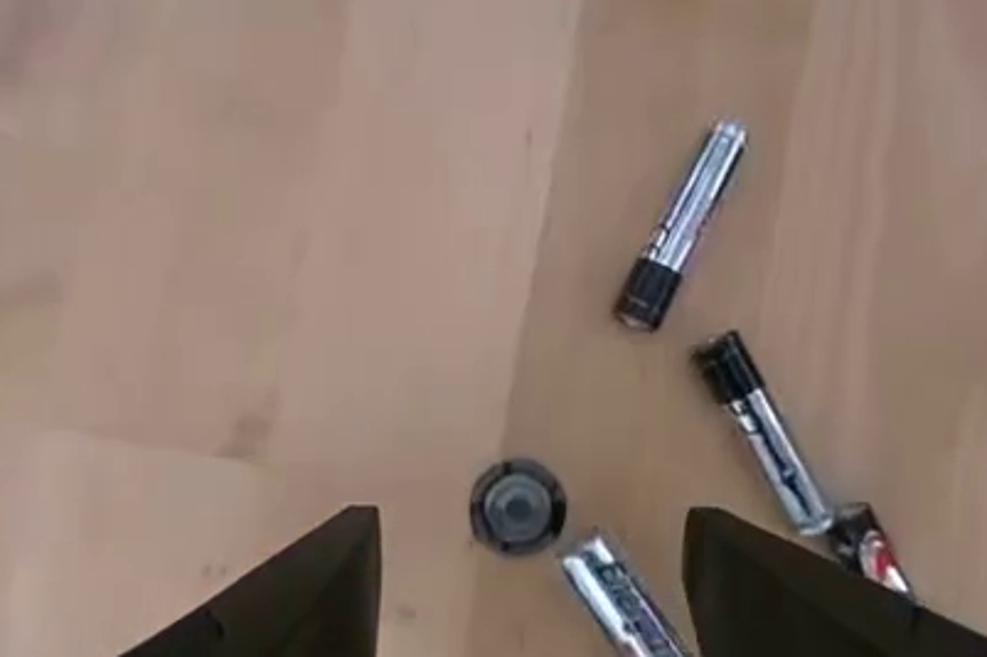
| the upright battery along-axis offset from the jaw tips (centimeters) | 4 |
